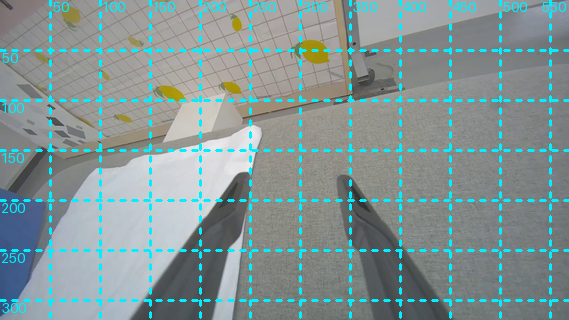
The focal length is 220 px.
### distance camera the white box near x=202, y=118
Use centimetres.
83.4 cm.

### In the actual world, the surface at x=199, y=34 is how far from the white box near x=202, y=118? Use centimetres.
28.3 cm.

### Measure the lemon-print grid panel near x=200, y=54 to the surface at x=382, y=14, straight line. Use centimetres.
66.8 cm.

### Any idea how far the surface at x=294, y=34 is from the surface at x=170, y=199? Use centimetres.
62.2 cm.

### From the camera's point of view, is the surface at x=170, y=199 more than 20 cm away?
Yes.

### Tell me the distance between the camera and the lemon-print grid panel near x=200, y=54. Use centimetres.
76.1 cm.

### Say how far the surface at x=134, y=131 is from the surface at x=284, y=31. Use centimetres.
94.9 cm.

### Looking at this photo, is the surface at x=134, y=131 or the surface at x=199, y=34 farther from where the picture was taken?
The surface at x=134, y=131.

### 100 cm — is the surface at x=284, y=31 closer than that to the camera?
Yes.

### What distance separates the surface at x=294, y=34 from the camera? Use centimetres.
68.1 cm.

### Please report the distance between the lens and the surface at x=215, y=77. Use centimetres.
83.2 cm.

